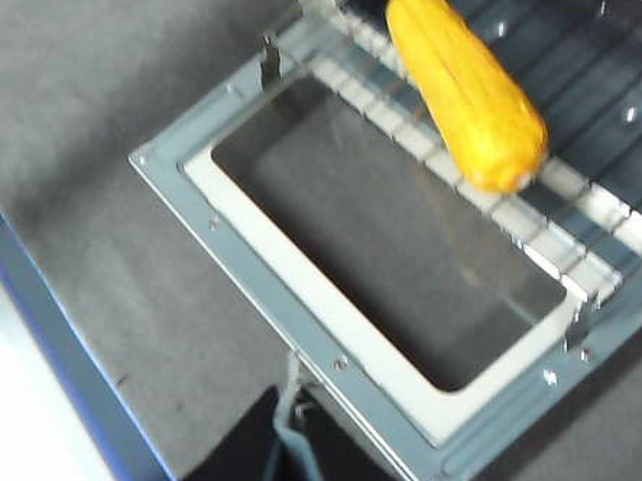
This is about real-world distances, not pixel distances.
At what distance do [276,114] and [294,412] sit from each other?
387 millimetres

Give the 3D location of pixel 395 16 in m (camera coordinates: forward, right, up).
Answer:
(0.369, 0.040, 0.123)

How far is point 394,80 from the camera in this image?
41.8 centimetres

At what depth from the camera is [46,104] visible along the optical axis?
1.732ft

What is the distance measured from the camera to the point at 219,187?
41.7 centimetres

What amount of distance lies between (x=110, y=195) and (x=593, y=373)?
34.2 cm

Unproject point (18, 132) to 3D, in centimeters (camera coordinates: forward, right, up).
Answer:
(52.2, -24.4, 8.7)

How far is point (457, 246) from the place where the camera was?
0.406m

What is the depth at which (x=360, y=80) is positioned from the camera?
43.1cm

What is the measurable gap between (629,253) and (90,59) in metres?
0.428

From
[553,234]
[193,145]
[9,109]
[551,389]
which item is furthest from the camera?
[9,109]

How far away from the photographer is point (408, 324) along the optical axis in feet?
1.284

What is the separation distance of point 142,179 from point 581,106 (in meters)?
0.300

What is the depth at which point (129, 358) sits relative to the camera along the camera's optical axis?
41.8 cm

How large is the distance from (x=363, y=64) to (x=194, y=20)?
0.579 feet

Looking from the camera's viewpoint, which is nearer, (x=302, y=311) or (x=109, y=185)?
(x=302, y=311)

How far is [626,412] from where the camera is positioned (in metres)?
0.348

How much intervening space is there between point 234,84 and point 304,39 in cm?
6.0

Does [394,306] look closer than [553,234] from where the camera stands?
No

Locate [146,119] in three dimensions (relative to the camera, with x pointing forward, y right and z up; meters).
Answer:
(0.501, -0.134, 0.093)

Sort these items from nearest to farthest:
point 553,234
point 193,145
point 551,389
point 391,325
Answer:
point 551,389 < point 553,234 < point 391,325 < point 193,145

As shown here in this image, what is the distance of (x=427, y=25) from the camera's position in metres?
0.351

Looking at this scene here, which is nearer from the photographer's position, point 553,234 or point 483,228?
point 553,234
